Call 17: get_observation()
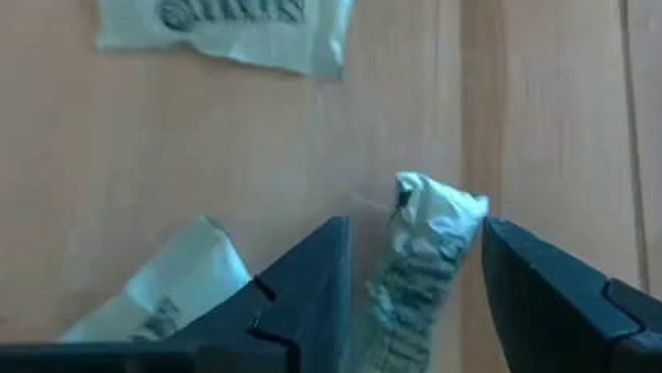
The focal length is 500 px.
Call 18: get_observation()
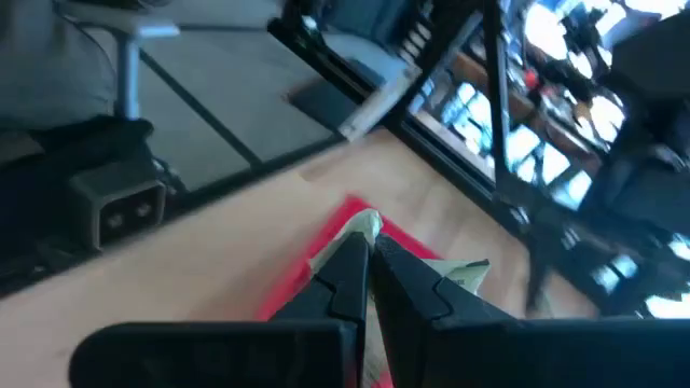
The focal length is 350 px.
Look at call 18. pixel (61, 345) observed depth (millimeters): 182
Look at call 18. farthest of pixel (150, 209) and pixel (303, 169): pixel (303, 169)
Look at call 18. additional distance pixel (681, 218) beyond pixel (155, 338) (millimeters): 189
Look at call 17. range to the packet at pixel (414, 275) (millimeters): 100
